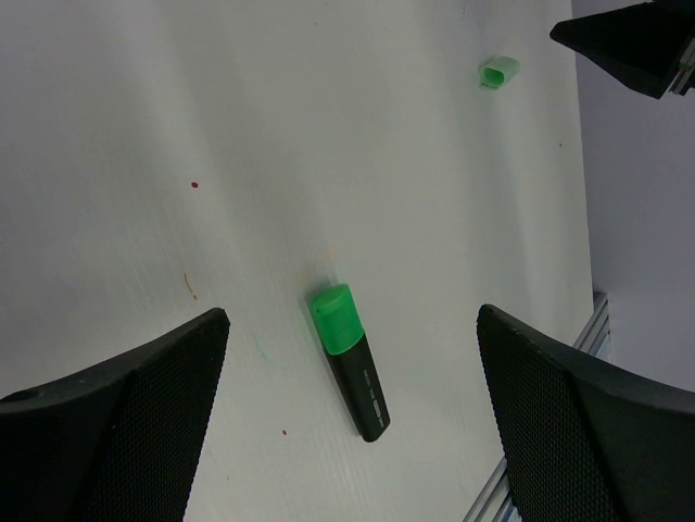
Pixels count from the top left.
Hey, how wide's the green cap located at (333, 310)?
approximately 2.5 cm

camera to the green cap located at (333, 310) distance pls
approximately 23.3 cm

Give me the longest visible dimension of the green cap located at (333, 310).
approximately 3.6 cm

